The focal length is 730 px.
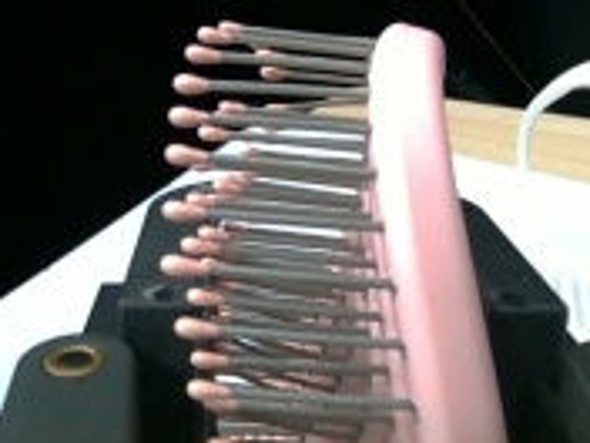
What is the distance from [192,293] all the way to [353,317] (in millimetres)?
17

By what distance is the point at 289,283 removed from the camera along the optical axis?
0.262ft

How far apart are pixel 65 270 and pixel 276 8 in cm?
85.0

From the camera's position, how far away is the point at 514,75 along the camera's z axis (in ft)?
4.815

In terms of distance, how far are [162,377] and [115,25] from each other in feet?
3.649

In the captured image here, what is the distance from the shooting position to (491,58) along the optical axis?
4.808 feet

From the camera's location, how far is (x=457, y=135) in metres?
0.563

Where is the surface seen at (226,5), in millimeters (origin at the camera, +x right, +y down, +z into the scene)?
(-118, -368, 1217)

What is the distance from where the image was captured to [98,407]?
0.210 feet

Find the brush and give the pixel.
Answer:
(367, 340)

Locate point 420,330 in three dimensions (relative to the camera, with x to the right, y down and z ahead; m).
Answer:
(0.012, 0.010, 0.071)

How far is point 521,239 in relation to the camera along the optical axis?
1.023 feet

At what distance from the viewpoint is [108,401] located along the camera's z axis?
0.065 meters

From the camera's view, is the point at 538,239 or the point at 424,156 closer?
the point at 424,156

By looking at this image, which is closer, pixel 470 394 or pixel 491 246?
pixel 470 394

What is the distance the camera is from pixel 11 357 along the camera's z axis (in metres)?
0.484

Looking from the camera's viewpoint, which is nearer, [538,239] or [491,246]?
[491,246]

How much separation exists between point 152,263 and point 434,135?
35 millimetres
